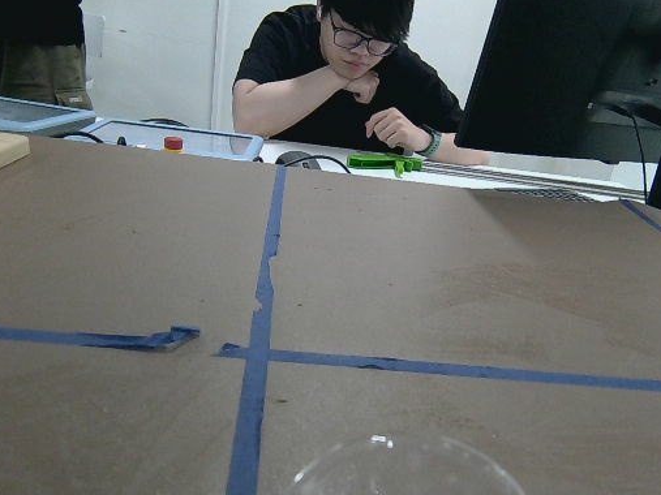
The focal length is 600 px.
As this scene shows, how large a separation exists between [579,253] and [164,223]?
13.52 inches

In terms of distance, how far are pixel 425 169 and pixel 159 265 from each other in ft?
3.017

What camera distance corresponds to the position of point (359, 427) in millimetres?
250

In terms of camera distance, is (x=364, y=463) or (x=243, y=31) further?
(x=243, y=31)

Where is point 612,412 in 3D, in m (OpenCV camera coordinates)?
(0.136, 0.079, 0.285)

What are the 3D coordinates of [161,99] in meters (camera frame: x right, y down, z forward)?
(-0.685, -0.598, 2.477)

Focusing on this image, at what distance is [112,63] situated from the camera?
2421 mm

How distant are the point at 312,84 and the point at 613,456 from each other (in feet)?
3.647

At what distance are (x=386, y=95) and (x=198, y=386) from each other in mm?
1135

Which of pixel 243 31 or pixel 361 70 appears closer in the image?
pixel 361 70

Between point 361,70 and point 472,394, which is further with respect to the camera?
point 361,70

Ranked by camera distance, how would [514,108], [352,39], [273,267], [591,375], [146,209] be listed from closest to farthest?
[591,375]
[273,267]
[146,209]
[514,108]
[352,39]

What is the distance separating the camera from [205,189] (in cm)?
54.4

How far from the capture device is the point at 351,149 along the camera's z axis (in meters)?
1.356

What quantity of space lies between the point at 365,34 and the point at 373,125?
0.179 meters

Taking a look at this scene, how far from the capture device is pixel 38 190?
47.7cm

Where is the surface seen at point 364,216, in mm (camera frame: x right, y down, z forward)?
(30, -27, 532)

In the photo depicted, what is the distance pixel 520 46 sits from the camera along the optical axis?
0.687 metres

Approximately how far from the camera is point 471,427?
25.9cm

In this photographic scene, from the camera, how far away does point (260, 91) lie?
4.132ft

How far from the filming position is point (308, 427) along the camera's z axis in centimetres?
24.6

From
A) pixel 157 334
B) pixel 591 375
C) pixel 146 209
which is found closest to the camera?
pixel 157 334

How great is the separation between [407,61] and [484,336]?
108.6cm
